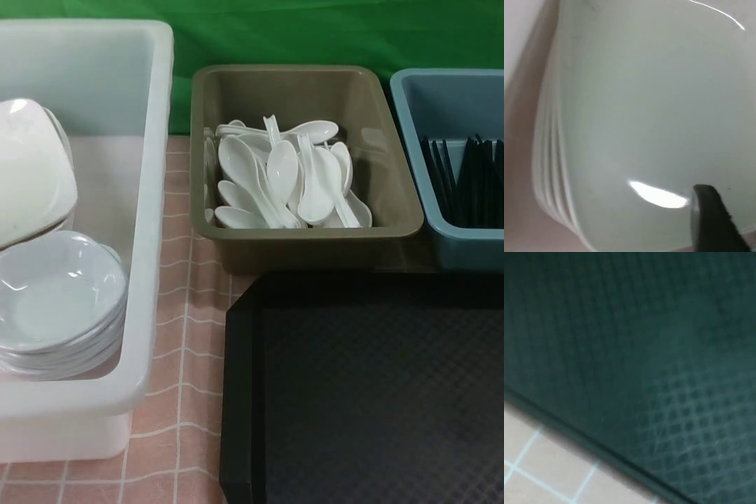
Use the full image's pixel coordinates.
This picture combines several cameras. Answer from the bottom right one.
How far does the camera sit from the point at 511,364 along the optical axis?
1.157 feet

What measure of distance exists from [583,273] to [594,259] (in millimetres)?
16

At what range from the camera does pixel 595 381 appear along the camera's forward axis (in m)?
0.352

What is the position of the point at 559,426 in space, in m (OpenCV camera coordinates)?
(-0.051, 0.035, 0.338)

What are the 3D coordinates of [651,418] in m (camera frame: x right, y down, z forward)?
(0.016, 0.031, 0.345)

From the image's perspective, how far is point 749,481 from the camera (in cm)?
33.5

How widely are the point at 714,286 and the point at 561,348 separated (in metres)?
0.135

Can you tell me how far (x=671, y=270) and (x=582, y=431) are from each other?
152 millimetres

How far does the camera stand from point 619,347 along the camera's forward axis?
1.183 feet

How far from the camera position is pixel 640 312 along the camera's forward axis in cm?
37.0

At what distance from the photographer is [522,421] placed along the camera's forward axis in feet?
1.136

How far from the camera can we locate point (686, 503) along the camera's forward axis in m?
0.329

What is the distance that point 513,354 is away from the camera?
35.5 cm
